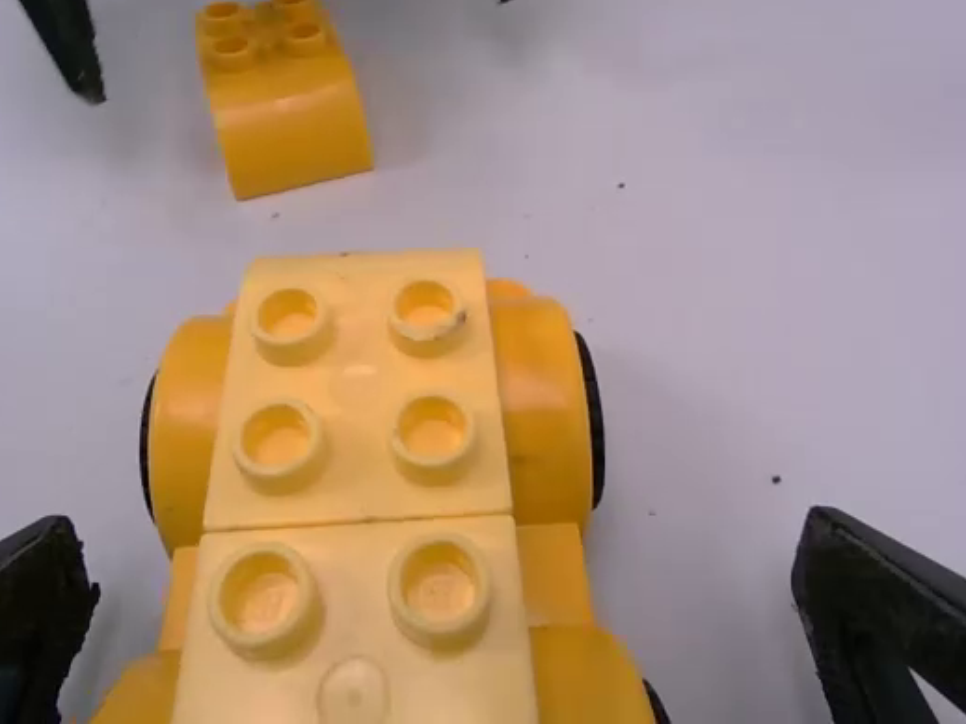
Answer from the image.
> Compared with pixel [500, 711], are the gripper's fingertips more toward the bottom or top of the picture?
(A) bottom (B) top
B
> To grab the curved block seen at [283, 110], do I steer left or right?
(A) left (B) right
A
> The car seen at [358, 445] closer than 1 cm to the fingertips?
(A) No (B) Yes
A
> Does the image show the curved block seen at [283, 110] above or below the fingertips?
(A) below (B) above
B
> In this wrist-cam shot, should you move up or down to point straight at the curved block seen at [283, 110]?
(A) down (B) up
B
